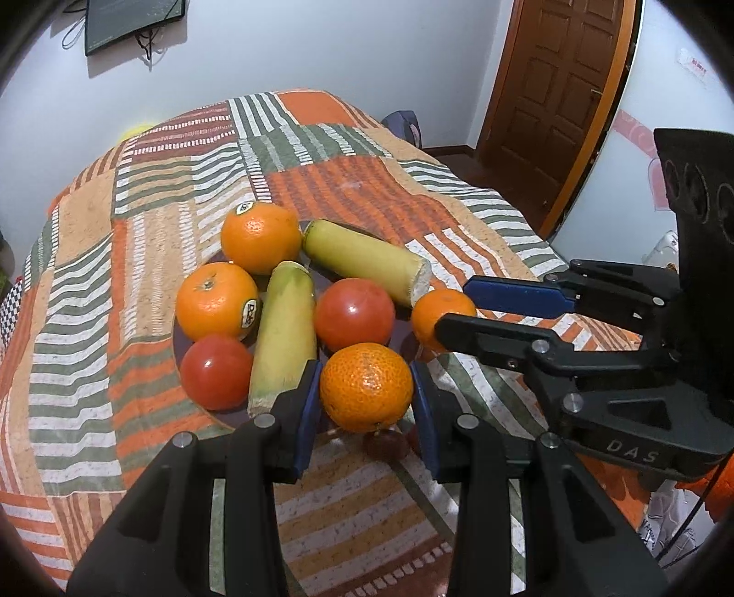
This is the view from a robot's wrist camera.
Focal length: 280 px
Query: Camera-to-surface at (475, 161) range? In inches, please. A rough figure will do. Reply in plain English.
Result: From the viewpoint of this photo, the surface at (475, 161) is 74 inches away.
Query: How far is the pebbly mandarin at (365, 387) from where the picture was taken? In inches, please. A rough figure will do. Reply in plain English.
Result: From where the picture was taken, the pebbly mandarin at (365, 387) is about 4 inches away.
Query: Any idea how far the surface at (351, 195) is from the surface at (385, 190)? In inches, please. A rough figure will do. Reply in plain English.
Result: The segment joining the surface at (351, 195) and the surface at (385, 190) has a length of 2 inches.
